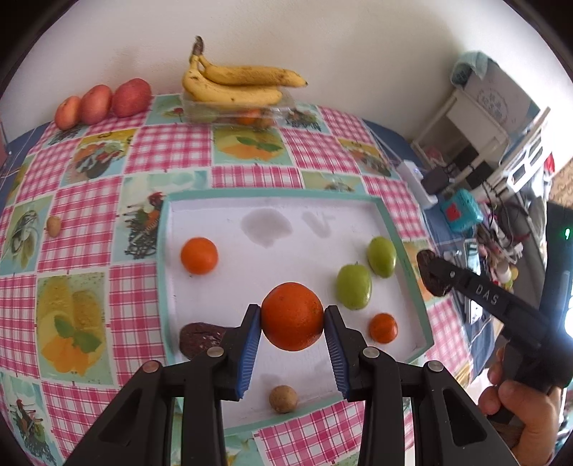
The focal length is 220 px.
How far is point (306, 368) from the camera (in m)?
0.197
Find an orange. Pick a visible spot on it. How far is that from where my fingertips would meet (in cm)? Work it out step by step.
Where the fingertips would meet: pixel (289, 309), depth ≈ 13.1 cm
Orange: pixel (291, 311), depth ≈ 10.7 cm
Ahead = object depth - fingertip depth = 10.7 - 13.1 = -2.4 cm
Right of the fingertips ≈ 0.1 cm
Down from the fingertips ≈ -0.5 cm
Straight-line distance = √(ahead² + right² + down²) = √((-2.4)² + 0.1² + (-0.5)²) = 2.5 cm
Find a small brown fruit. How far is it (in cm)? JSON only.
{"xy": [283, 398], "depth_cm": 15.8}
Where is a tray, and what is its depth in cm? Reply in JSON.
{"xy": [321, 232], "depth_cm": 27.6}
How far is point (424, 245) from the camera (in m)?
0.351
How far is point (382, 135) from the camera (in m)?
0.502
